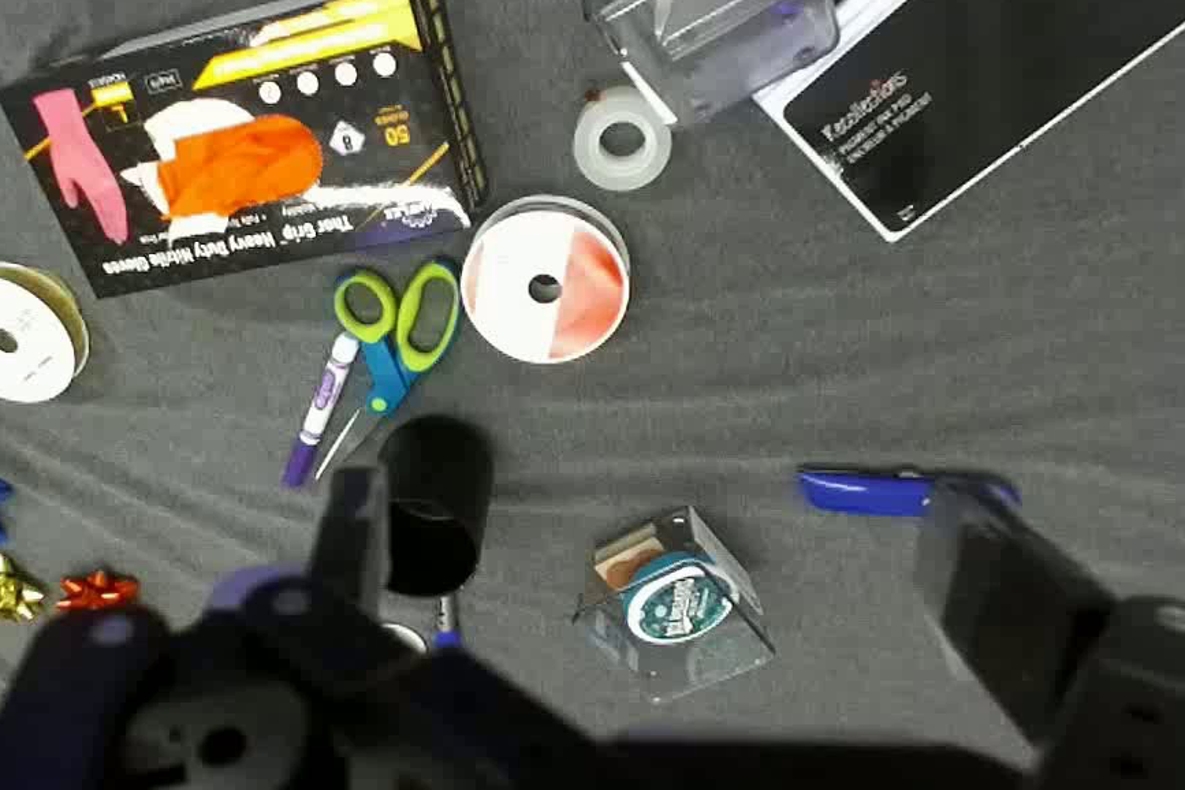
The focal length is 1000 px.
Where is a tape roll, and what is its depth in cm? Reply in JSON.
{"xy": [621, 172], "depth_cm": 57.3}
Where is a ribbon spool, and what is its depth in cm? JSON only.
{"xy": [544, 252], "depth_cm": 59.2}
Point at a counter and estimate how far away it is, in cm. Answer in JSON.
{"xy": [763, 342], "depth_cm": 63.0}
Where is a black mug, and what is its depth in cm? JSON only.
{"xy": [438, 485], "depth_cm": 62.7}
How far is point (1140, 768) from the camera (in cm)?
8.4
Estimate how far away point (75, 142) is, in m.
0.562
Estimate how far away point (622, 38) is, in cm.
46.2
